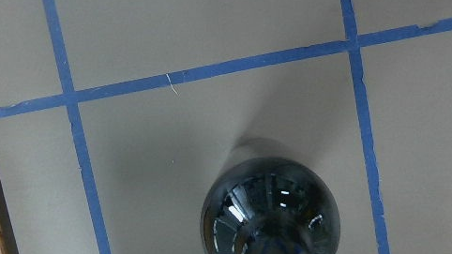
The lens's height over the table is 0.367 m.
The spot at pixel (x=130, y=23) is 0.000 m above the table.
